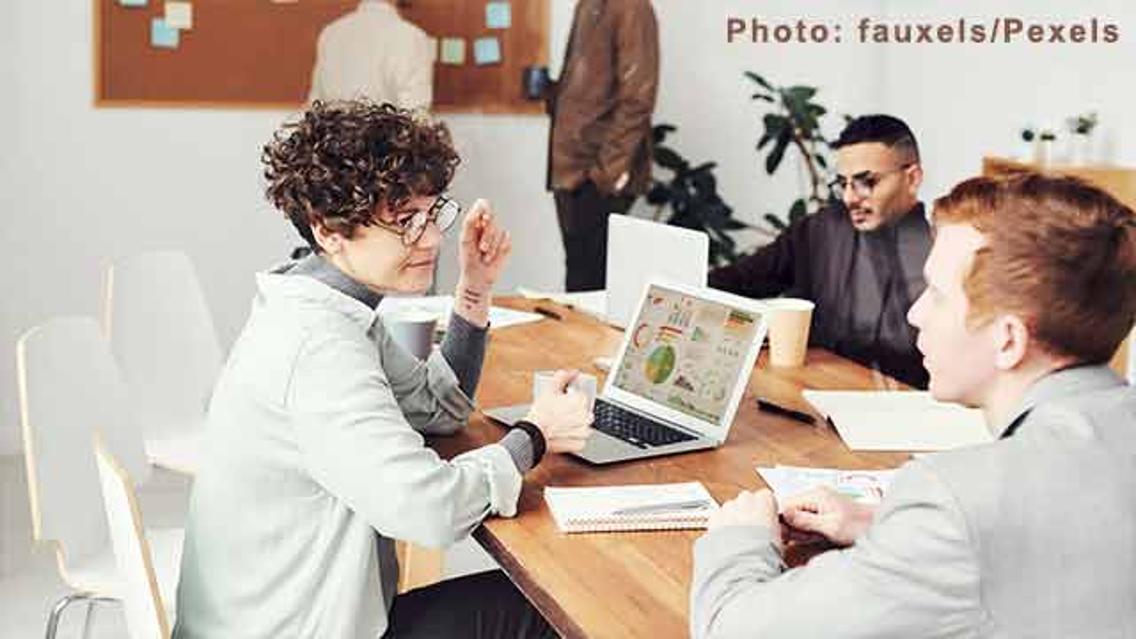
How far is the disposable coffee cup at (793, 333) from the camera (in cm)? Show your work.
Endpoints: (790, 298), (790, 368)
Actual size ≈ 14.0 cm
Size in the image = 368 - 298 = 70 px
Focal length ≈ 1450 px
Distance = focal length * actual size / size in the image = 1450 * 14.0 / 70 = 290.0 cm
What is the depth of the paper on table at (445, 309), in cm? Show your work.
Endpoints: (378, 308), (542, 315)
Actual size ≈ 37.7 cm
Size in the image = sqrt((542 - 378)^2 + (315 - 308)^2) = 164 px
Distance = focal length * actual size / size in the image = 1450 * 37.7 / 164 = 333.3 cm
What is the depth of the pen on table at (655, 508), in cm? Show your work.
Endpoints: (614, 511), (710, 503)
Actual size ≈ 12.8 cm
Size in the image = sqrt((710 - 614)^2 + (511 - 503)^2) = 96 px
Distance = focal length * actual size / size in the image = 1450 * 12.8 / 96 = 193.3 cm
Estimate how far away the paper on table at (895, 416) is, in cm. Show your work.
Endpoints: (823, 418), (984, 419)
Actual size ≈ 27.2 cm
Size in the image = sqrt((984 - 823)^2 + (419 - 418)^2) = 161 px
Distance = focal length * actual size / size in the image = 1450 * 27.2 / 161 = 245.0 cm
